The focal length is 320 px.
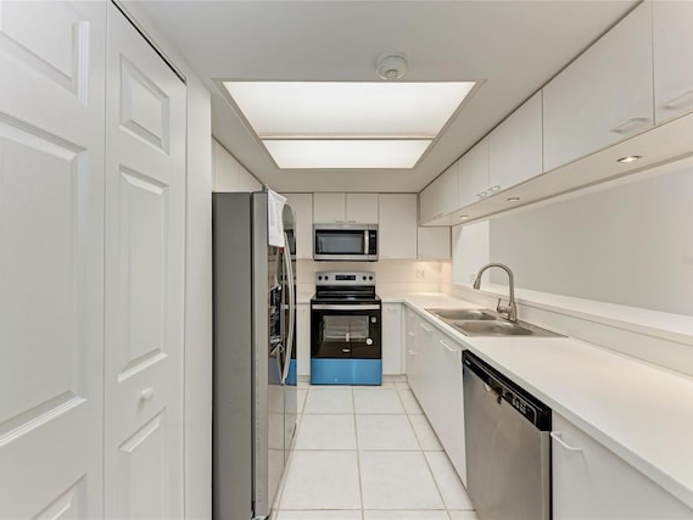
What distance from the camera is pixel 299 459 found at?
2077 millimetres

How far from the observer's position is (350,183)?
10.7 ft

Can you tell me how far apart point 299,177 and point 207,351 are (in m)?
2.03

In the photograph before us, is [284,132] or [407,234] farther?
[407,234]

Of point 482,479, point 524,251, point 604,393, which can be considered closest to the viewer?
point 604,393

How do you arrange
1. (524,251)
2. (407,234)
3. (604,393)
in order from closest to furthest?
(604,393)
(524,251)
(407,234)

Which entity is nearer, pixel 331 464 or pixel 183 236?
pixel 183 236

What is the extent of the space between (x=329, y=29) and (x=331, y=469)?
2304 millimetres

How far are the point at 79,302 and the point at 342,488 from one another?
5.74 ft

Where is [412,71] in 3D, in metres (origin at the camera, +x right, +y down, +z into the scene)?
(0.28, -0.80, 1.35)

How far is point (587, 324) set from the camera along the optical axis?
165 centimetres

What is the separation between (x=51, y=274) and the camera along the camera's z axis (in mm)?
658

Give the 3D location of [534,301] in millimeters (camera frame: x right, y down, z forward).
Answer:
(1196, 264, 2069)

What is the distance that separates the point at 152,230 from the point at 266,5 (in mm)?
816

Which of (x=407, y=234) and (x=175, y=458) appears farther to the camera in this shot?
(x=407, y=234)

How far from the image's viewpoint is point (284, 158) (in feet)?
8.28

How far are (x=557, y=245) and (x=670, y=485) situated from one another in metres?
1.68

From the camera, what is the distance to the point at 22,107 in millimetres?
592

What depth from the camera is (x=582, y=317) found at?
5.45 ft

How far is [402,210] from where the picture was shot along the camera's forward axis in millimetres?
3731

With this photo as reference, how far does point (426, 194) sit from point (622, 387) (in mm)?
2533

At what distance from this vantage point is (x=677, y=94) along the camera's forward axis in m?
0.89

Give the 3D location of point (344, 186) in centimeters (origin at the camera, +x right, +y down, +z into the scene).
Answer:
(-3, -79, 342)
